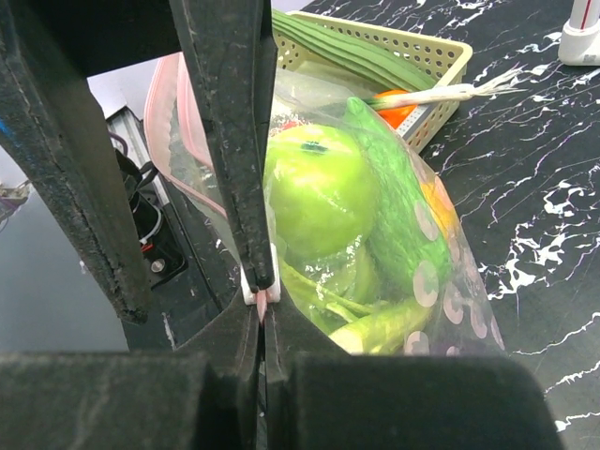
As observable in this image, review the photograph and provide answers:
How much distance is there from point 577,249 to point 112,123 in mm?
760

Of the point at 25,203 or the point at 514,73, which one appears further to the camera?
the point at 25,203

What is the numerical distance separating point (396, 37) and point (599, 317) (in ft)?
1.20

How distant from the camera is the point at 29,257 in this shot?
625 millimetres

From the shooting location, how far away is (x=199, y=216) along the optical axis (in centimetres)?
56.0

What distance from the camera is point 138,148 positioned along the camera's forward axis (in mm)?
693

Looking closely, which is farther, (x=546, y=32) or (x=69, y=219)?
(x=546, y=32)

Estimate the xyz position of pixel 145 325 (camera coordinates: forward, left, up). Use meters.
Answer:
(0.483, 0.190, -0.124)

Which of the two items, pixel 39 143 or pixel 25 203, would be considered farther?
pixel 25 203

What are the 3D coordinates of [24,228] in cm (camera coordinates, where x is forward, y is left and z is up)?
(67.0, 48.2, -0.5)

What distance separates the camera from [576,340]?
34.8 cm

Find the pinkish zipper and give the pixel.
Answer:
(194,141)

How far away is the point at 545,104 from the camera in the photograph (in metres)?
0.48

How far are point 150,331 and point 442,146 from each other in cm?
41.3

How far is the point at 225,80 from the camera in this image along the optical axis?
0.245ft

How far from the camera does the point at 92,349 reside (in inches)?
19.25

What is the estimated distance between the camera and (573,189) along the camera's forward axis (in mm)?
418

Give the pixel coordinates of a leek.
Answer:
(442, 92)

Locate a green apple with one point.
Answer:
(321, 182)

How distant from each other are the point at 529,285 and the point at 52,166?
15.94 inches
